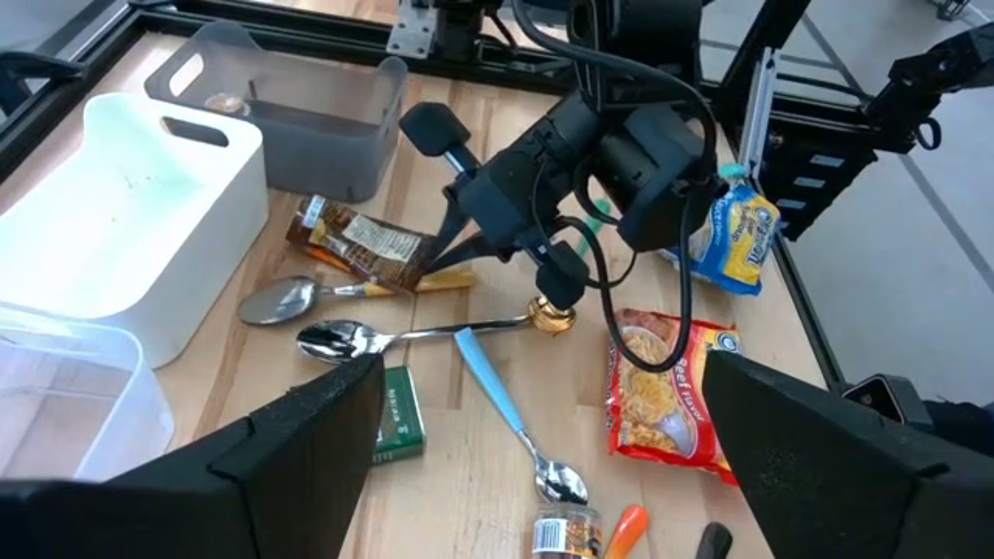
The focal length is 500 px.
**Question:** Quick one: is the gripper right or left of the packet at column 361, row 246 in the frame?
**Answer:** right

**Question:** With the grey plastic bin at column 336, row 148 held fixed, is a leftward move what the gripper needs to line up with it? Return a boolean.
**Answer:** true

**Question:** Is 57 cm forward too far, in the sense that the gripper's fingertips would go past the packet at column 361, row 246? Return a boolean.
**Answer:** true

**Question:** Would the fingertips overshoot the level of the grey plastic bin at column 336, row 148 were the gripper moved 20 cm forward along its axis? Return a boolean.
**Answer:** false

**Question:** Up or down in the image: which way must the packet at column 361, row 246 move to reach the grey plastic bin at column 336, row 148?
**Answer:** up

